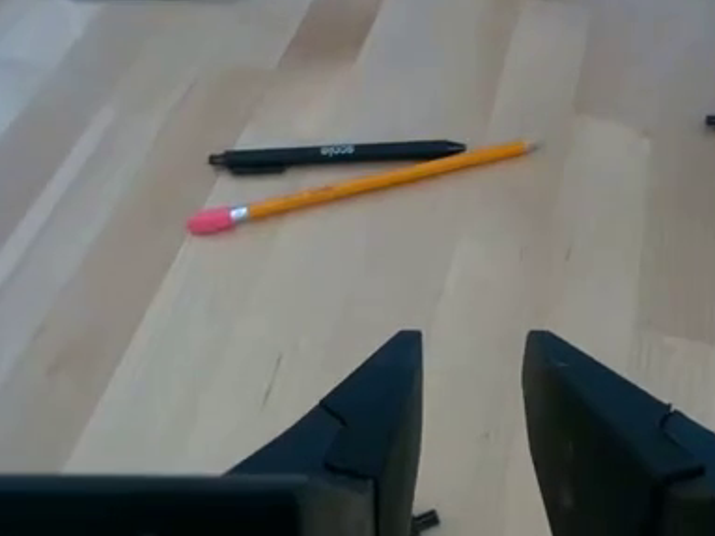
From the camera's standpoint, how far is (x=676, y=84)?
0.35m

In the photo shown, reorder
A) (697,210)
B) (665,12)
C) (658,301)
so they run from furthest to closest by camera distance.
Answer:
1. (665,12)
2. (697,210)
3. (658,301)

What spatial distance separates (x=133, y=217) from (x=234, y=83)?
0.356 ft

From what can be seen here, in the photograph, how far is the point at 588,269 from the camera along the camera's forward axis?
29.8 centimetres

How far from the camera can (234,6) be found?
42.4cm

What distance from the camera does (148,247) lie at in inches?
13.08

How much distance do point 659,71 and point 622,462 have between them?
0.37 meters

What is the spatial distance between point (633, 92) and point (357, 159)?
175 millimetres

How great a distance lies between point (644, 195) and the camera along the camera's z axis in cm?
31.6

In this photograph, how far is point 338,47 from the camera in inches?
15.52

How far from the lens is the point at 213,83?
389 mm

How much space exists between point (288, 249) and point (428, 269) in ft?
0.24

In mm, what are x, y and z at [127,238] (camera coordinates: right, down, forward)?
(-122, -16, 336)

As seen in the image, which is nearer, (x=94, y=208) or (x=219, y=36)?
(x=94, y=208)

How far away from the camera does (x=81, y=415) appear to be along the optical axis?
0.29 meters

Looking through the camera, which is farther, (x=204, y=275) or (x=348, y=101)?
(x=348, y=101)

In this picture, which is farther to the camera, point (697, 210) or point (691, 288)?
point (697, 210)

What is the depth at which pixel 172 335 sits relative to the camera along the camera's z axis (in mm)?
306

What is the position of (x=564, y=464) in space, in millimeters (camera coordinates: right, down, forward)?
(28, 27, 80)

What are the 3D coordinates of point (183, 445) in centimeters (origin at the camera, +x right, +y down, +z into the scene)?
(-7.6, 7.9, 27.8)

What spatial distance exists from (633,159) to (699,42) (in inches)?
4.53

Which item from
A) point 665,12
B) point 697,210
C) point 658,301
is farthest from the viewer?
point 665,12

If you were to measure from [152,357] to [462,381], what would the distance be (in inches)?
5.83
